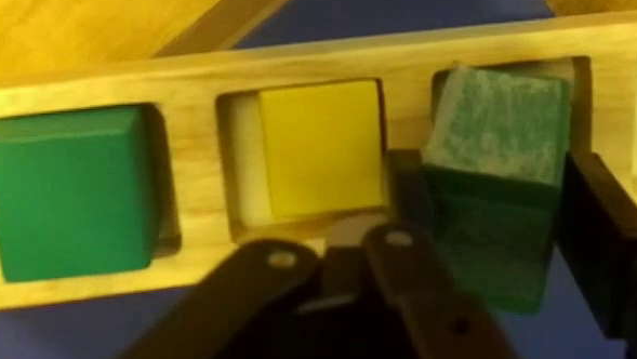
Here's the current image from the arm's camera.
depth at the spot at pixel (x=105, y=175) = 16 centimeters
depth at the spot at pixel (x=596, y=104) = 18 centimeters
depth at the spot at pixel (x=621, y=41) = 17 centimeters
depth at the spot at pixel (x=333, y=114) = 17 centimeters
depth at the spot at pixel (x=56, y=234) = 17 centimeters
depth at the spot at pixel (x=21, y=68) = 31 centimeters
